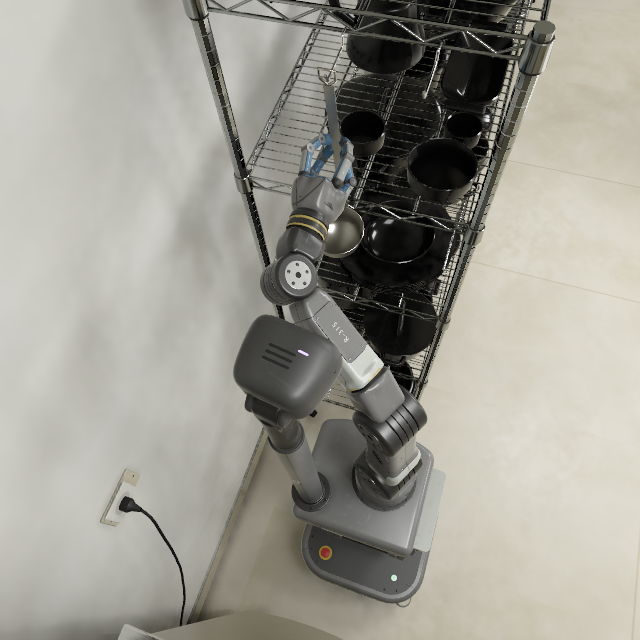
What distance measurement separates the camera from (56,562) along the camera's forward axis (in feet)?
3.35

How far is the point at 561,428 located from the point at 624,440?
26.0 centimetres

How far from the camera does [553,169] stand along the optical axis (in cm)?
296.1

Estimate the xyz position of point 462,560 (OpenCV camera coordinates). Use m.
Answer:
(0.566, 0.955, 2.120)

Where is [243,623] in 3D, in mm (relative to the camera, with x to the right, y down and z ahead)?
(-220, 875, 1538)

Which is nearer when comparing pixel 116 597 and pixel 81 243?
pixel 81 243

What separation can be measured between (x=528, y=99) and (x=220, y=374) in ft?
3.85

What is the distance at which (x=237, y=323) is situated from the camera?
1.64 meters

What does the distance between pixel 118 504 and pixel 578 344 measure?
213.6 cm

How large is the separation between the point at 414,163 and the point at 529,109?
8.456 ft

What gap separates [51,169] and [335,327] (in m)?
0.45

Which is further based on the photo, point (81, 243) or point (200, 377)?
point (200, 377)

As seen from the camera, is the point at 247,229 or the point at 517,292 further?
the point at 517,292

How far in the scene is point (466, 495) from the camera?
222.7cm

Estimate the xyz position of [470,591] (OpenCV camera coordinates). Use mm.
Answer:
(583, 1053, 2070)

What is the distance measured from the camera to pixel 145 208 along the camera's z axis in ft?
3.23

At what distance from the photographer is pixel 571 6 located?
3560 millimetres

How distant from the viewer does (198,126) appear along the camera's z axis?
1.09 m

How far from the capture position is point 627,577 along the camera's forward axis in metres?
2.06

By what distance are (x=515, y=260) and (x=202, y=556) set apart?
1.99 m

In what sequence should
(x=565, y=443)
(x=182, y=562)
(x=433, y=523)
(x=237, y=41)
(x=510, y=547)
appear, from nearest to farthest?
(x=237, y=41) → (x=433, y=523) → (x=182, y=562) → (x=510, y=547) → (x=565, y=443)

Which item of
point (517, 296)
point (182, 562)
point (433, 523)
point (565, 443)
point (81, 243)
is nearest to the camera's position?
point (81, 243)

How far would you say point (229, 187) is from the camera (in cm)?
131.4
